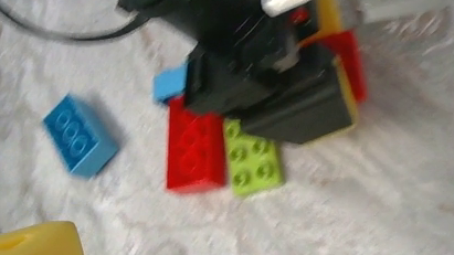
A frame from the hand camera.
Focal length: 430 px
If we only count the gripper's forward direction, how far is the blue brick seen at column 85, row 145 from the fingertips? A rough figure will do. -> Around 0.19 meters
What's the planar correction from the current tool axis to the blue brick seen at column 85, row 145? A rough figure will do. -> 0.14 meters to the left / 0.11 meters down
